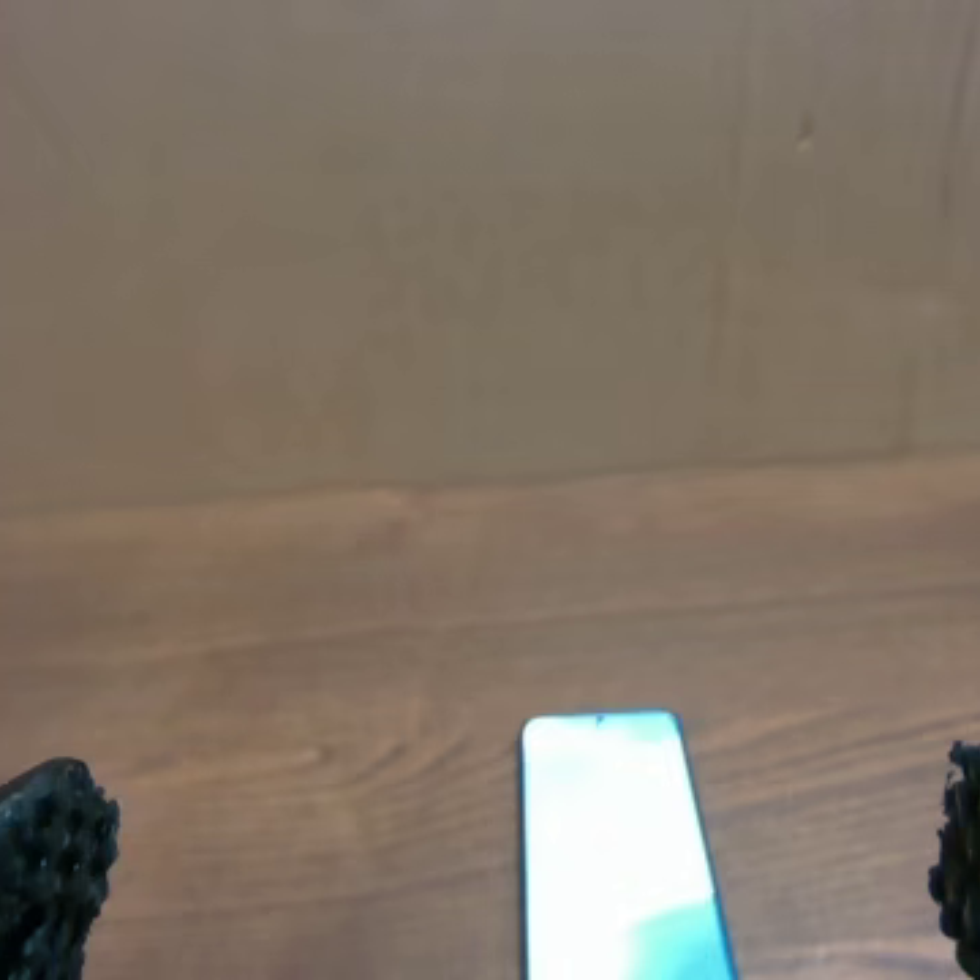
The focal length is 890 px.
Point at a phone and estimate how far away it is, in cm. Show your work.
Position in the image: (611, 845)
Endpoints: (521, 845), (706, 845)
Span in pixels = 706 − 521 = 185 px
True span ≈ 7.5 cm
Distance = focal length × true span / span in pixels = 890 × 7.5 / 185 = 36.1 cm
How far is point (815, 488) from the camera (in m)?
0.620
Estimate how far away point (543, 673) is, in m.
0.466
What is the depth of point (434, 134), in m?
0.541
